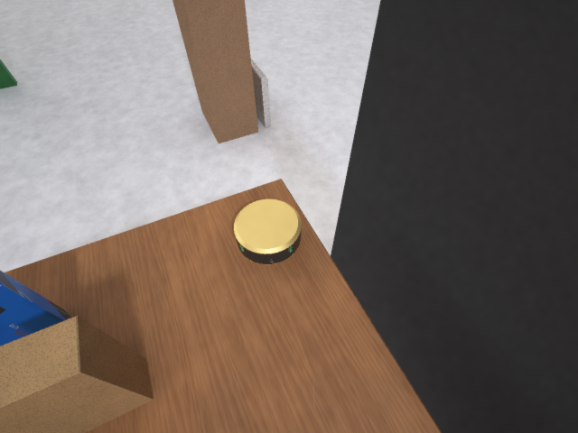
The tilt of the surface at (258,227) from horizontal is 0 deg.
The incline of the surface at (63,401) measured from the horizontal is 90 deg.
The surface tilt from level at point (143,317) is 0 deg.
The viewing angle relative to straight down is 37 deg.
